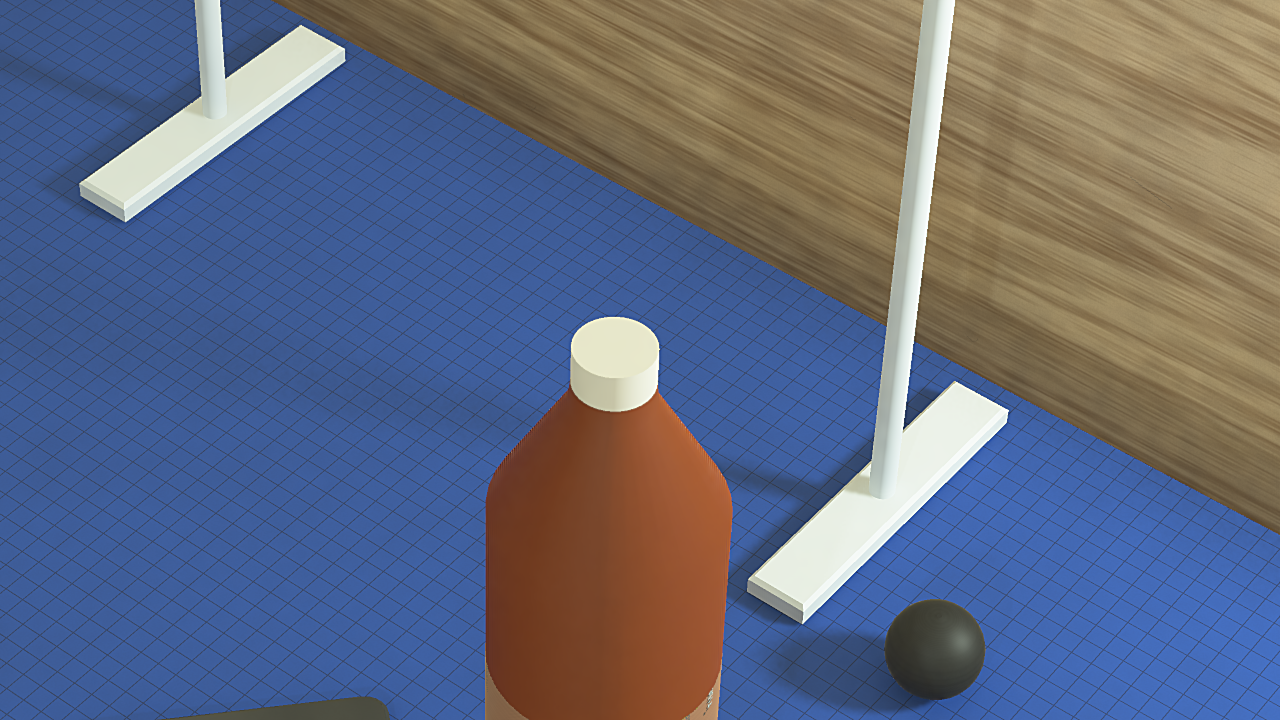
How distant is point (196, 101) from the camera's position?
1.723 meters

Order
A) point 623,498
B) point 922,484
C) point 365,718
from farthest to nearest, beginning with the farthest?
point 922,484 → point 365,718 → point 623,498

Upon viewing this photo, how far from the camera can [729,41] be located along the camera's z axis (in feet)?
5.694

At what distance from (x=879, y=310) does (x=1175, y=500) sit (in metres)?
0.260

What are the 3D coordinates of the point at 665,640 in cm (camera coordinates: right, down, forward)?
(0.9, 9.9, 122.3)

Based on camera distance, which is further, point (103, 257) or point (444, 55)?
point (444, 55)

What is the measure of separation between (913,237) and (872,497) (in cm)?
15.8

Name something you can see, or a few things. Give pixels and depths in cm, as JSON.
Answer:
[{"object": "bottle", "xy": [606, 550], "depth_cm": 119.5}]

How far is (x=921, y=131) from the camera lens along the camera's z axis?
1393mm

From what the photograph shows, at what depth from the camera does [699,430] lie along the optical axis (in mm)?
1587

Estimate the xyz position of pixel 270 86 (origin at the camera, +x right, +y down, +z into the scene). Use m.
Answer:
(-0.185, -0.137, 1.734)

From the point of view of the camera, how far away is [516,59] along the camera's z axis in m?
1.850

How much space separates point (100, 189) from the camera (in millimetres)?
1674

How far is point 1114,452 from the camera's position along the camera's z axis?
1.586m

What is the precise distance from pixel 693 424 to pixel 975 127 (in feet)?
0.683

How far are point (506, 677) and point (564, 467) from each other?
0.342 feet

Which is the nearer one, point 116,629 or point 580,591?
point 580,591

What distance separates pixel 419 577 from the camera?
1517 mm
